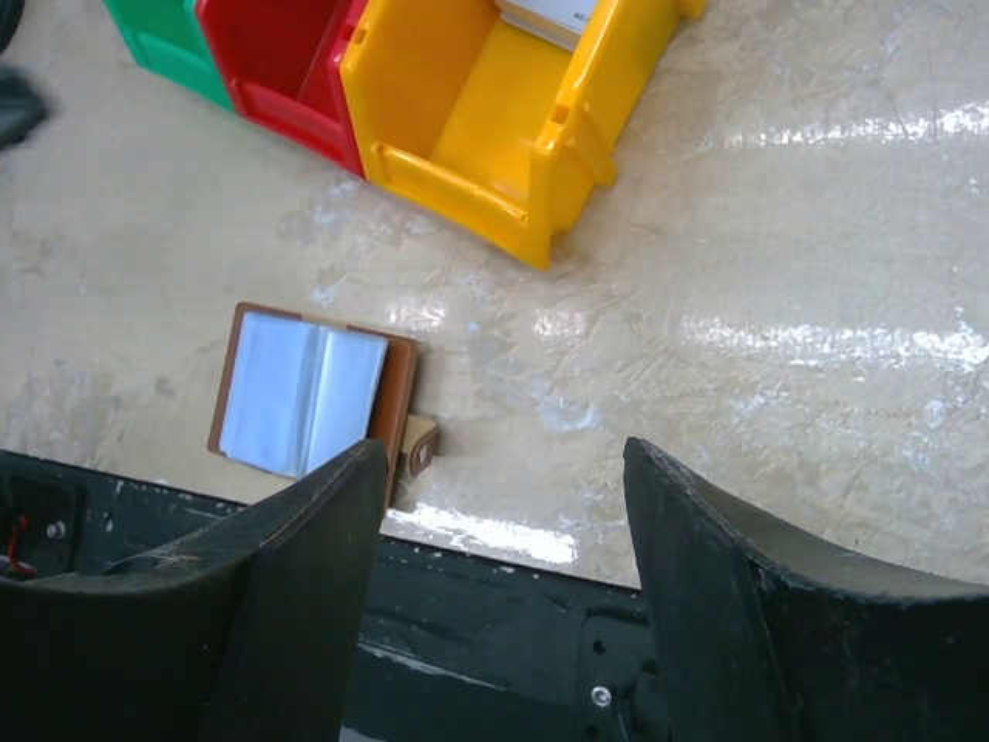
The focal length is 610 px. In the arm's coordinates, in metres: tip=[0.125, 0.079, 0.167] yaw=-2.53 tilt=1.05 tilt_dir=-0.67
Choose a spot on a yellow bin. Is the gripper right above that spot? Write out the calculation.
Yellow bin: at (489, 124)
Going straight down, the gripper lands at: (649, 450)
Error right in the picture: about -0.082 m
Error up in the picture: about 0.178 m
Picture right, in the arm's axes = (cos(yaw), sin(yaw)) = (cos(-2.53), sin(-2.53)) = (-0.819, -0.574)
Picture up, in the arm's axes = (-sin(yaw), cos(yaw)) = (0.574, -0.819)
Move = error right * picture right + error up * picture up = -0.082 * (-0.819, -0.574) + 0.178 * (0.574, -0.819) = (0.169, -0.099) m
Target = tip + move = (0.125, 0.079) + (0.169, -0.099) = (0.294, -0.020) m
Length of the move = sqrt(0.169^2 + (-0.099)^2) = 0.196 m
Lined up (within 0.02 m)? 0.196 >= 0.02, so no
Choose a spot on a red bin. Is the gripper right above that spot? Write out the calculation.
Red bin: at (280, 50)
Going straight down, the gripper lands at: (649, 450)
Error right in the picture: about -0.210 m
Error up in the picture: about 0.242 m
Picture right, in the arm's axes = (cos(yaw), sin(yaw)) = (cos(-2.53), sin(-2.53)) = (-0.819, -0.574)
Picture up, in the arm's axes = (-sin(yaw), cos(yaw)) = (0.574, -0.819)
Move = error right * picture right + error up * picture up = -0.210 * (-0.819, -0.574) + 0.242 * (0.574, -0.819) = (0.311, -0.078) m
Target = tip + move = (0.125, 0.079) + (0.311, -0.078) = (0.436, 0.001) m
Length of the move = sqrt(0.311^2 + (-0.078)^2) = 0.321 m
Lined up (within 0.02 m)? 0.321 >= 0.02, so no
